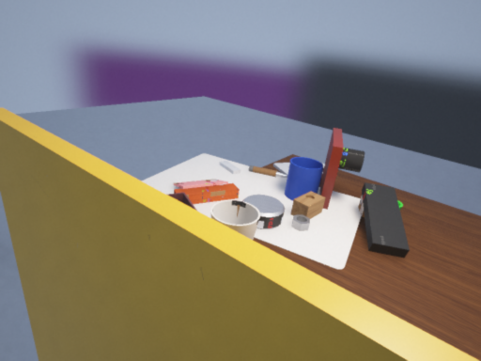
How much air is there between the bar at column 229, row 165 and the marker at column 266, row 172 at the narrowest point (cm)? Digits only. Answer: 2.4
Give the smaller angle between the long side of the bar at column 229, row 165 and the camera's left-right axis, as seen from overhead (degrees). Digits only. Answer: 55
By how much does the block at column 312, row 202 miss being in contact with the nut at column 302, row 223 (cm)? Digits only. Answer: 0.7
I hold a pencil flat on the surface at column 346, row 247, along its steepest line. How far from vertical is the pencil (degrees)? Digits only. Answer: 88
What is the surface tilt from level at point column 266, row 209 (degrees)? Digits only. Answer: 1
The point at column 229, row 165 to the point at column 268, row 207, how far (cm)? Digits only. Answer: 26.9
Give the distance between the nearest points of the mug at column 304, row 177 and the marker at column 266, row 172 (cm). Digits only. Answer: 2.8
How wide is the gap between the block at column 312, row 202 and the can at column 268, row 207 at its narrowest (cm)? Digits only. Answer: 2.6
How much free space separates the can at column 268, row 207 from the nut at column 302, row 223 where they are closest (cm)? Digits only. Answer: 1.9
